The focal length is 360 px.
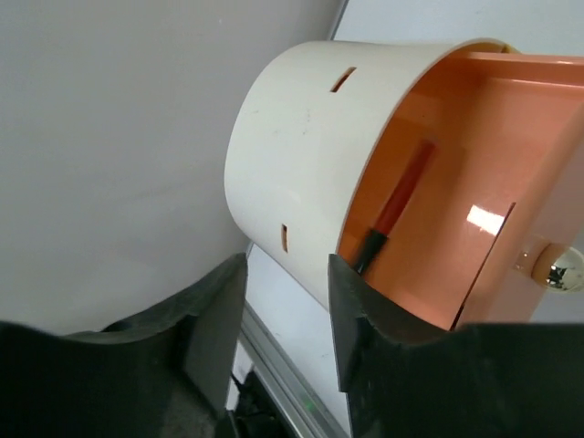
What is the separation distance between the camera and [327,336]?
0.539m

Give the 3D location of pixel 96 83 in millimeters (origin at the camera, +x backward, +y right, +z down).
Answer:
(-501, -288, -188)

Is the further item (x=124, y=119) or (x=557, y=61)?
(x=124, y=119)

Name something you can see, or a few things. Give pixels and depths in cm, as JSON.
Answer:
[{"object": "orange drawer", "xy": [456, 182], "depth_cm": 21.2}]

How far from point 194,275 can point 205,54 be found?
42.5 centimetres

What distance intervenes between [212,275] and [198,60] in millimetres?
538

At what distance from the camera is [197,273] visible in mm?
746

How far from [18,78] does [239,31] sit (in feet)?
1.031

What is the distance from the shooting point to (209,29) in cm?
55.2

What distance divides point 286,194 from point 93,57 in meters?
0.418

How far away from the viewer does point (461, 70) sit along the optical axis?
217 millimetres

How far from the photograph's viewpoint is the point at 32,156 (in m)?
0.488

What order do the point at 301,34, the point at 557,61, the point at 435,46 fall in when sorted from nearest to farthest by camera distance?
the point at 557,61 < the point at 435,46 < the point at 301,34

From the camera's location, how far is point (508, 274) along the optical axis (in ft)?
0.504

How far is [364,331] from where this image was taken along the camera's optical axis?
7.6cm

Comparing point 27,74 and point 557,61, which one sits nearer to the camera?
point 557,61

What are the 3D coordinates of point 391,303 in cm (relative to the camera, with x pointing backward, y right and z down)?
(-9.3, 2.4, 2.3)

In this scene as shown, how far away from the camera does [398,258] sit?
23.4 centimetres
